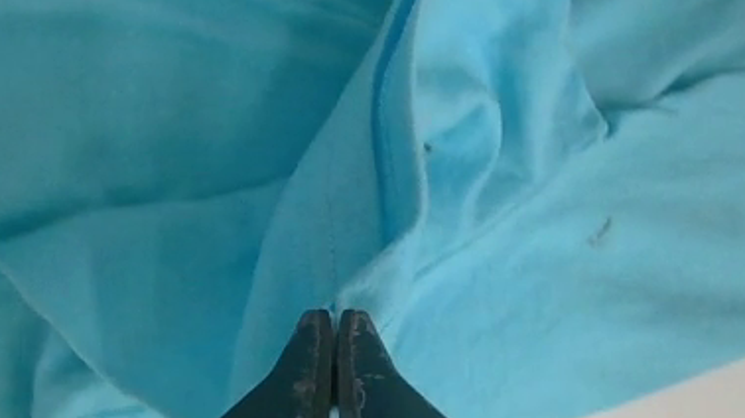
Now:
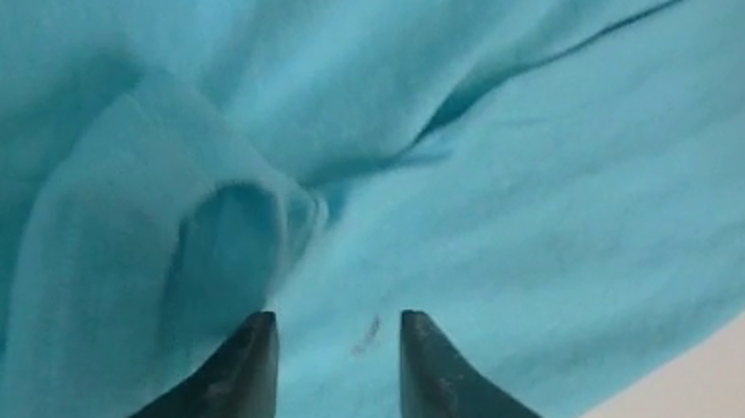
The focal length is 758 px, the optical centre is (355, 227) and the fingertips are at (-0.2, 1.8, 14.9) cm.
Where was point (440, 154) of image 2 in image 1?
[673, 109]
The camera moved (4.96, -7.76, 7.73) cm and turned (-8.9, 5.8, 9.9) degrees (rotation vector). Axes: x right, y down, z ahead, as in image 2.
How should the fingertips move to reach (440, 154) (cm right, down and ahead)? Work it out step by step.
Same point in image 1: (673, 109)
Lens distortion: small
With the camera's turn undone = (673, 109) rotated by (8.9, -5.8, -9.9) degrees = (563, -56)
Parallax in y = -56 - 154 = -210 px
Pixels from centre = -56 - 227 = -283 px
Depth = (focal length × move down - pixels from centre × move ahead) / parallax = (758 × (-7.76) - (-283) × 7.73) / (-210) = (-5882.08 - (-2187.59)) / (-210) = -3694.49 / (-210) = 17.6 cm
Right of the camera = (x - centre x) × depth / focal length = (440 - 355) × 17.6 / 758 = 2.0 cm
Down from the camera = (y - centre y) × depth / focal length = (154 - 227) × 17.6 / 758 = -1.7 cm
From the fingertips = (right, down, depth) - fingertips = (2.0, -1.7, 17.6) - (-0.2, 1.8, 14.9) = (2.2, -3.5, 2.7) cm
Between the fingers? no
